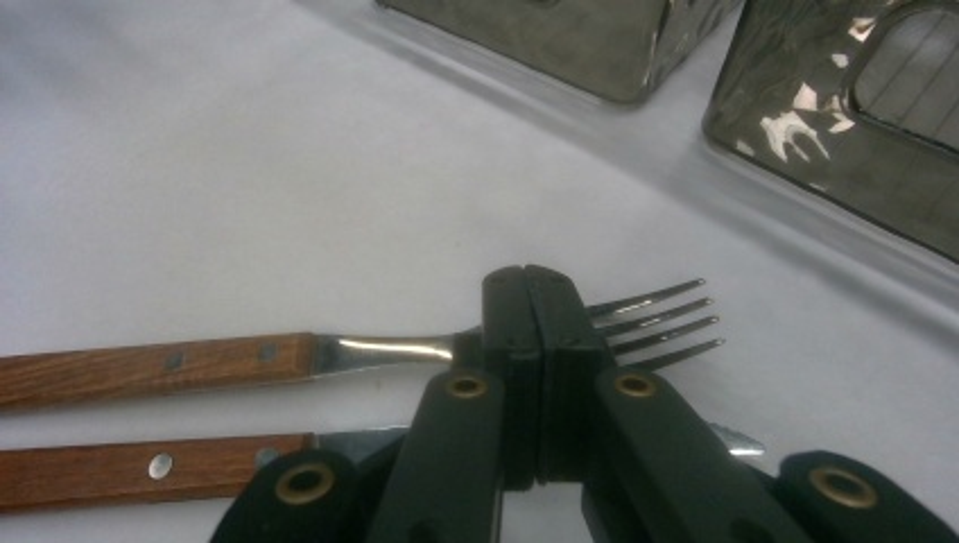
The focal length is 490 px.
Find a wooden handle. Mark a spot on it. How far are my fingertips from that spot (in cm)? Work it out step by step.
Where the fingertips would meet: pixel (517, 300), depth ~ 11.2 cm
Wooden handle: pixel (62, 378), depth ~ 13.5 cm
Forward = object depth - fingertip depth = 13.5 - 11.2 = 2.3 cm
Right of the fingertips ~ -12.4 cm
Down from the fingertips ~ 2.3 cm
Total distance = sqrt(forward**2 + right**2 + down**2) = sqrt(2.3**2 + (-12.4)**2 + 2.3**2) = 12.8 cm
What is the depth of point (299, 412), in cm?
13.6
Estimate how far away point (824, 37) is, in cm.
12.3
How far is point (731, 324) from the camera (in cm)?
13.7
